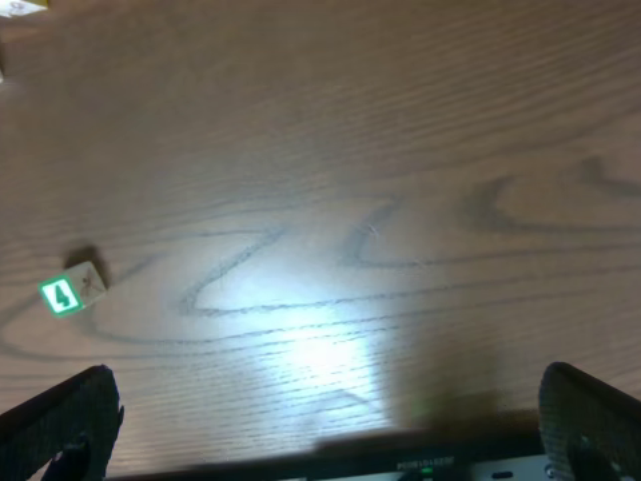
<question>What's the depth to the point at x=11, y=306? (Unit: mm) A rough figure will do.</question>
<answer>Approximately 372 mm</answer>
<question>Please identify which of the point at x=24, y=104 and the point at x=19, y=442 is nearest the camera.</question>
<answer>The point at x=19, y=442</answer>
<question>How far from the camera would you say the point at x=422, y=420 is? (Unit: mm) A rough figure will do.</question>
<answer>Approximately 353 mm</answer>
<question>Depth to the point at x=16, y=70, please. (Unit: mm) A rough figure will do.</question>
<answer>Approximately 313 mm</answer>
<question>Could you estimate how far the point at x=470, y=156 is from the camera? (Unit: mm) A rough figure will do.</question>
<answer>Approximately 292 mm</answer>
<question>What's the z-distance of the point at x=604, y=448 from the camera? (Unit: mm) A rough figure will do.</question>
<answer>Approximately 74 mm</answer>
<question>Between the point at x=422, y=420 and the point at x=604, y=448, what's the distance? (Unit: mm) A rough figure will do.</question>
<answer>Approximately 303 mm</answer>
